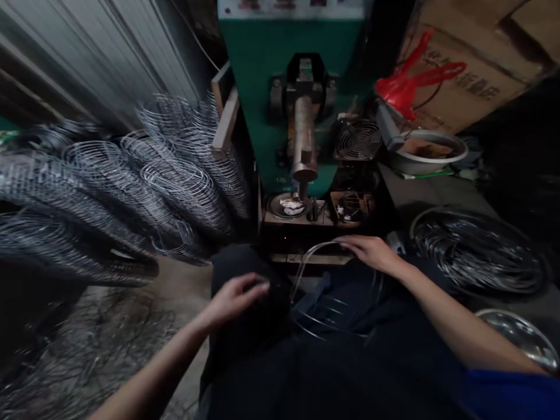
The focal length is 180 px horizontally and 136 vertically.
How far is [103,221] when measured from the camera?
2.483ft

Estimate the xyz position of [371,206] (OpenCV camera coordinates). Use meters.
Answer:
(0.446, -0.021, 0.873)

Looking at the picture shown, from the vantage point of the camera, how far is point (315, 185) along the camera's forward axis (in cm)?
92.9

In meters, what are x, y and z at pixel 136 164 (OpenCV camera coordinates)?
(-0.480, -0.202, 0.632)

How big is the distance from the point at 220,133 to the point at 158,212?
61.1cm

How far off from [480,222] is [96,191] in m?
1.349

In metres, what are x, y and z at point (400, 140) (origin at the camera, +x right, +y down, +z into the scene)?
(0.240, -0.184, 0.353)

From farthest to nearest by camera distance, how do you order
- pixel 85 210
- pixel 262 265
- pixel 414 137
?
pixel 414 137 → pixel 85 210 → pixel 262 265

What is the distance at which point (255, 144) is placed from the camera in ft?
2.162

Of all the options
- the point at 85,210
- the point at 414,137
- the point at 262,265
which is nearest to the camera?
the point at 262,265

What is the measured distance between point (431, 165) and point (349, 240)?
79.3 cm

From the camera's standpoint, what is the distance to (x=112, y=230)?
2.678ft

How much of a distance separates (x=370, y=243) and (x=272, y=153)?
531 millimetres

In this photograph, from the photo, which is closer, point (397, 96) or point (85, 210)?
point (397, 96)

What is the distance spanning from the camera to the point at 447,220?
61.7cm

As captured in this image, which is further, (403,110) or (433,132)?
(433,132)

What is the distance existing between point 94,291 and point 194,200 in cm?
96.1

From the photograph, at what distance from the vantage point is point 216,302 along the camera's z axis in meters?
0.307

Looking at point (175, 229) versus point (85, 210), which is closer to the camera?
point (85, 210)

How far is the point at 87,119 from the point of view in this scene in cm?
119.1

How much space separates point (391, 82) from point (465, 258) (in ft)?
2.356

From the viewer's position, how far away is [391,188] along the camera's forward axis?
2.683ft

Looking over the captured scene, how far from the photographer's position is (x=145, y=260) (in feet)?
3.518
